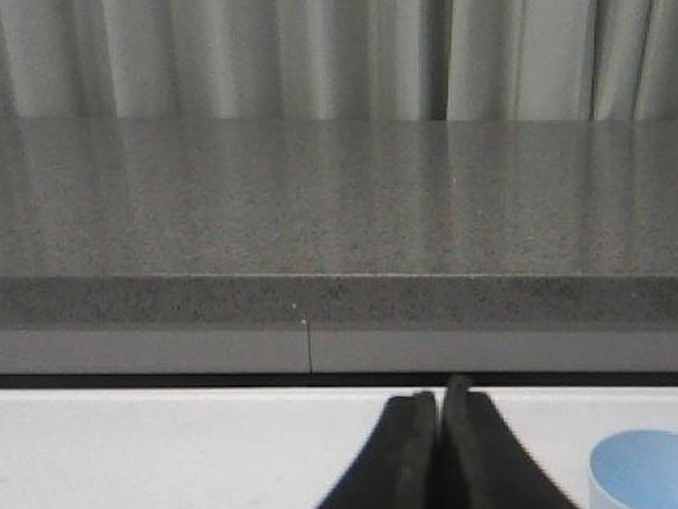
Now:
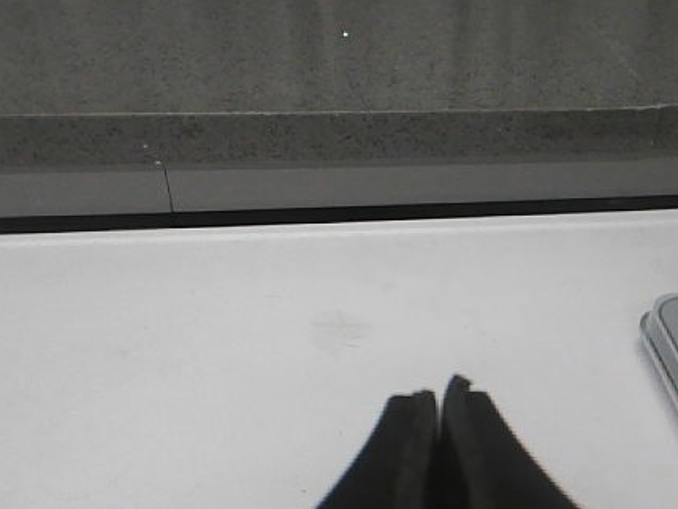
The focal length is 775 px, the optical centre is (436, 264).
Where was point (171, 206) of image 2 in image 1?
[311, 367]
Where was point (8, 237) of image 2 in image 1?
[161, 390]
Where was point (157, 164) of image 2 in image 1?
[303, 323]
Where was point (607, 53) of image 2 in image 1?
out of view
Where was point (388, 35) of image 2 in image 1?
[521, 213]
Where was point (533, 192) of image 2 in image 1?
[669, 362]
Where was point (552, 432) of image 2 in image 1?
out of view
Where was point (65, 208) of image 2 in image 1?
[215, 364]
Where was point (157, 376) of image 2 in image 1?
out of view
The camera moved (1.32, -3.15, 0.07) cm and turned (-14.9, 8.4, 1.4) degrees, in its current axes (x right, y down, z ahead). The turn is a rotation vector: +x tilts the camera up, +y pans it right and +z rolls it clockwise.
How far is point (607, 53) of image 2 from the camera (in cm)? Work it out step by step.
Match in image 1: out of view, so can't triangulate
Depth ≈ 68.2 cm
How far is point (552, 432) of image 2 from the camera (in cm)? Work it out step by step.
Match in image 1: out of view, so can't triangulate
Depth ≈ 44.9 cm
